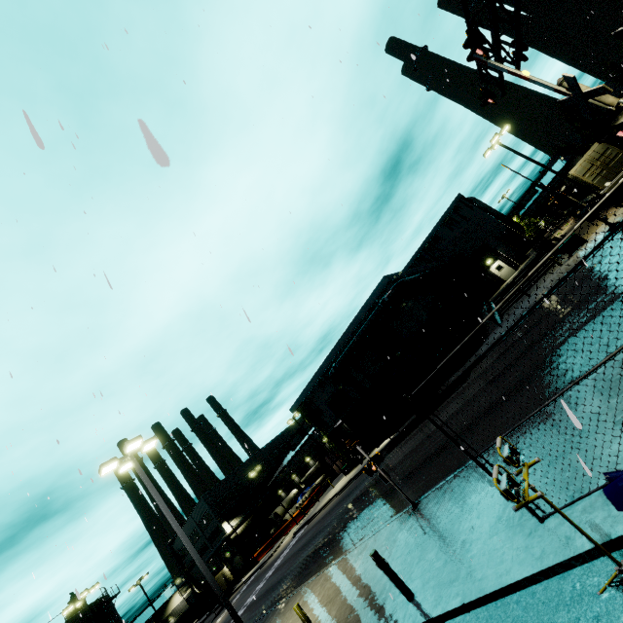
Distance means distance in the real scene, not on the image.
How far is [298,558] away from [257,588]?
1149cm

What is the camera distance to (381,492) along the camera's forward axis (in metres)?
18.7

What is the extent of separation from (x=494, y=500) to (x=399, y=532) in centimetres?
480

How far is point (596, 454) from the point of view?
5.72m

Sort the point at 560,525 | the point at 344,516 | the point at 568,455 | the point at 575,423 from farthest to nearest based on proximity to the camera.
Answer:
the point at 344,516
the point at 568,455
the point at 560,525
the point at 575,423

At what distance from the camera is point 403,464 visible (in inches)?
757

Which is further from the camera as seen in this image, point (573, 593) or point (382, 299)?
point (382, 299)

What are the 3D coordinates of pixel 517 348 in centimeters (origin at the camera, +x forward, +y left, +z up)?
(1756, -1161, -206)

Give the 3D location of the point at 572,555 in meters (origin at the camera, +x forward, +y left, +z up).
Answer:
(4.57, -3.83, -3.57)

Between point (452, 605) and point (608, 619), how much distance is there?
2.99m

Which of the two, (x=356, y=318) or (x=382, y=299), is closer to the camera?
(x=382, y=299)

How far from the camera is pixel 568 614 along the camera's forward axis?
4.15m

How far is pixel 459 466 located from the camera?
1059 cm

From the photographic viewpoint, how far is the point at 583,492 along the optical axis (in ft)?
17.4

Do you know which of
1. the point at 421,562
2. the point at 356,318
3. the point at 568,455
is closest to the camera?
the point at 568,455

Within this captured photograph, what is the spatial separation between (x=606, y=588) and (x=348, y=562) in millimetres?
11445

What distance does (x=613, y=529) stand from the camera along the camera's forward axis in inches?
171

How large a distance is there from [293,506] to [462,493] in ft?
170

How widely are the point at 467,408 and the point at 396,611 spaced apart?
37.8ft

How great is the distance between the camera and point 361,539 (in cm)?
1479

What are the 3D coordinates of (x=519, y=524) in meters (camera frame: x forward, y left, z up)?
(6.03, -4.02, -4.12)

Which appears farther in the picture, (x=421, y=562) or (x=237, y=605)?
(x=237, y=605)

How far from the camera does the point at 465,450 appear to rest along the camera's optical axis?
6.07 meters
